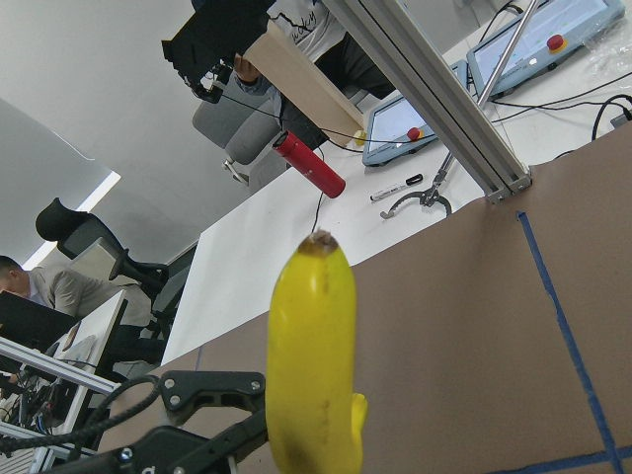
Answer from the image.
What is the range offset of the spot at (x=251, y=250) behind the spot at (x=538, y=40)?
Roughly 48.6 cm farther from the camera.
